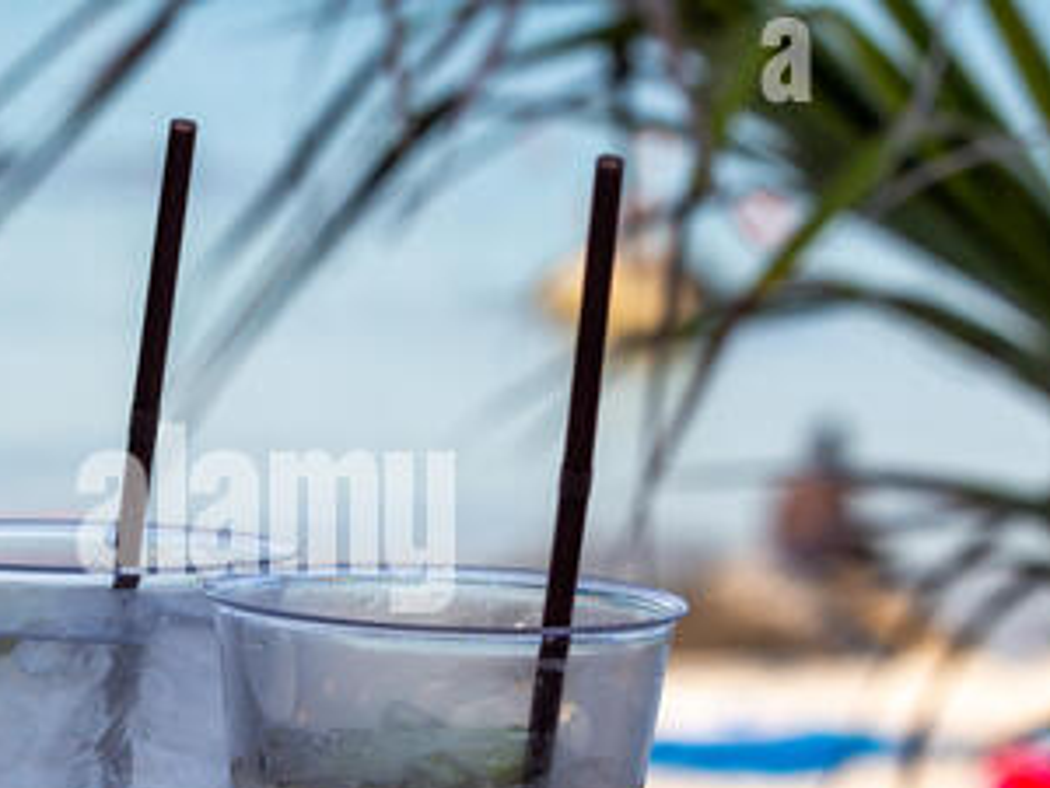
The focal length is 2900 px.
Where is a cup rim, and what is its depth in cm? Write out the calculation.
Pixel: (414, 625)
Endpoints: (204, 590), (687, 611)
Apparent span = √((687 - 204)² + (611 - 590)²) = 483 px
Physical span ≈ 9.1 cm
Distance = focal length · physical span / apparent span = 2900 · 9.1 / 483 = 54.6 cm
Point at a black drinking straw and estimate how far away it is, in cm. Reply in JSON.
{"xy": [561, 583], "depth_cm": 53.5}
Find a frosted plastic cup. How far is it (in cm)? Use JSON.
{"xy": [50, 782], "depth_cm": 56.9}
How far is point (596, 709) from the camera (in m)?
0.534
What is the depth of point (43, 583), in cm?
56.3
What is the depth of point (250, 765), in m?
0.553
